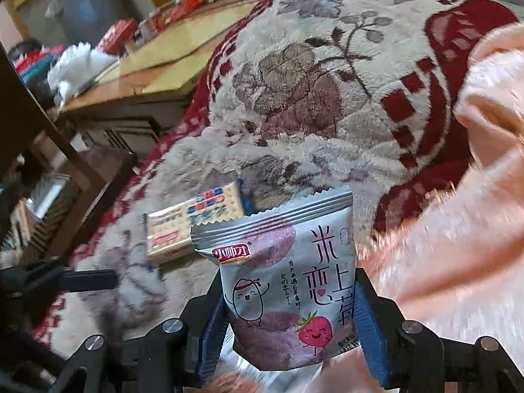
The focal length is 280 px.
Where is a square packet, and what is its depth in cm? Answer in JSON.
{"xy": [288, 261], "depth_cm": 9.9}
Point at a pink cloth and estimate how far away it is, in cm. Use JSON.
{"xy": [510, 259], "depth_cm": 12.4}
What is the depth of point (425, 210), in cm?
24.3
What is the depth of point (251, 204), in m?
0.274
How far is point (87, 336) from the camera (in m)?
0.220
